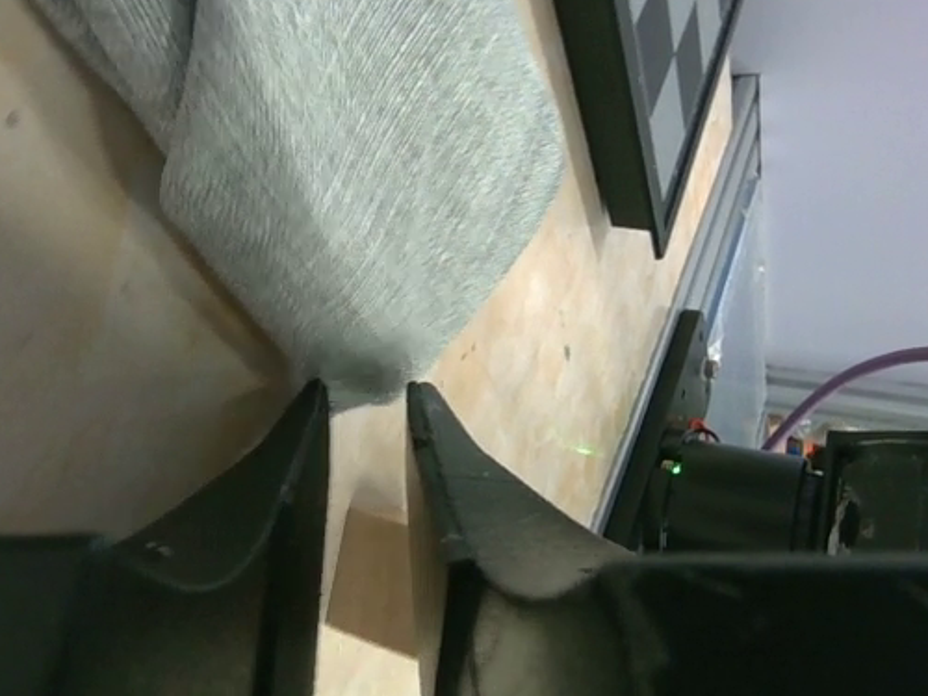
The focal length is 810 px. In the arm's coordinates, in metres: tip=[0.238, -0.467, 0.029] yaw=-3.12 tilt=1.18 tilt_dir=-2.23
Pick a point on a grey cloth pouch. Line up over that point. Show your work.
Grey cloth pouch: at (312, 56)
Spot straight below the gripper: (367, 403)
Offset right in the picture ≈ -0.035 m
Offset up in the picture ≈ 0.055 m
Picture right, in the arm's axes = (cos(yaw), sin(yaw)) = (cos(-3.12), sin(-3.12)) = (-1.000, -0.022)
Picture up, in the arm's axes = (-sin(yaw), cos(yaw)) = (0.022, -1.000)
Move = offset right × picture right + offset up × picture up = -0.035 × (-1.000, -0.022) + 0.055 × (0.022, -1.000) = (0.036, -0.054) m
Goal = tip + move = (0.238, -0.467) + (0.036, -0.054) = (0.274, -0.521) m
Distance to move = √(0.036² + (-0.054)²) = 0.065 m
Lined up to begin with (within 0.02 m)? 0.065 ≥ 0.02, so no
